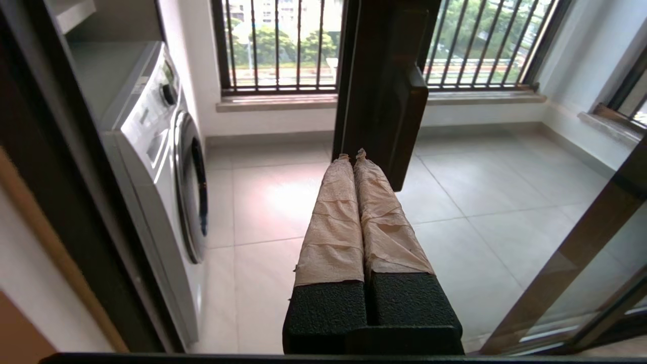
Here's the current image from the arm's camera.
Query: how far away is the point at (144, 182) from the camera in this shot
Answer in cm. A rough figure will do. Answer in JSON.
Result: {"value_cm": 71}
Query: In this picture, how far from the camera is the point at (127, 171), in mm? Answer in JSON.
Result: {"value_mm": 678}
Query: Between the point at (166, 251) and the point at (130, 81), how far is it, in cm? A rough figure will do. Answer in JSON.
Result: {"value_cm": 44}
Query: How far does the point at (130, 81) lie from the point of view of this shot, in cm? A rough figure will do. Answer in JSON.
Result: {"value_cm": 82}
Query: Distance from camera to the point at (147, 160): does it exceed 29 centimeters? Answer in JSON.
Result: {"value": true}
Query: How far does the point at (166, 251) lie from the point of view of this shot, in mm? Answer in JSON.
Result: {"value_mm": 844}
